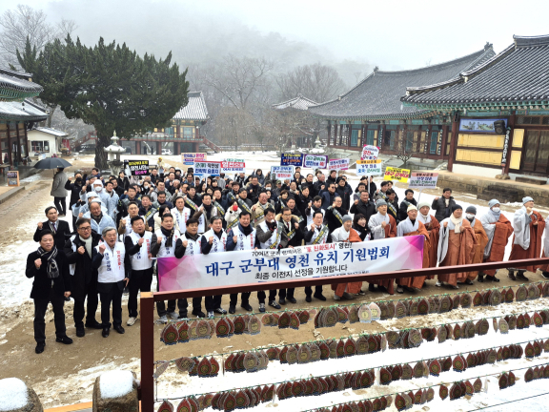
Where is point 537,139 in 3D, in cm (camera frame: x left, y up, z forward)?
(-1187, 299, 1774)

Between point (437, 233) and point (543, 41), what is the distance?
58.8 feet

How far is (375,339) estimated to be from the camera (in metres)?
3.53

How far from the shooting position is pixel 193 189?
32.7 feet

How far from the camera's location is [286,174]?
1290 cm

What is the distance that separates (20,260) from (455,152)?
20715 millimetres

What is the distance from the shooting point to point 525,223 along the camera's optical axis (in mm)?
8359

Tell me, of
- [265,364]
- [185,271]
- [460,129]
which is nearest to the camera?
[265,364]

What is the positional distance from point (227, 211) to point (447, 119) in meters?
21.4

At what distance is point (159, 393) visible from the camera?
478 centimetres

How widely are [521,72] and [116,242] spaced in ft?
65.9

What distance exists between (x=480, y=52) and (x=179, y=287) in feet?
107

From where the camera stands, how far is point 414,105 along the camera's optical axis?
21474 mm

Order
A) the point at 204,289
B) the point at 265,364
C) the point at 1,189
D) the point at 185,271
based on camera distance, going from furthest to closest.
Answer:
the point at 1,189, the point at 185,271, the point at 265,364, the point at 204,289

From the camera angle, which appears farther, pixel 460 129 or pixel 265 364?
pixel 460 129

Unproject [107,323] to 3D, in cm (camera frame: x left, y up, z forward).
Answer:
(254, -179, 616)

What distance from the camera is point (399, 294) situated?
25.6 ft

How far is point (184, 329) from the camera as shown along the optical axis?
3.27m

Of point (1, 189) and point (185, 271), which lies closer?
point (185, 271)

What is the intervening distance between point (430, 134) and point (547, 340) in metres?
26.9

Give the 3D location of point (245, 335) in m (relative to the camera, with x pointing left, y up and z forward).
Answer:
(0.45, -2.03, 6.30)

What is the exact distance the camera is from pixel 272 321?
11.4 feet

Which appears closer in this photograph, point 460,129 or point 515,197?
point 515,197
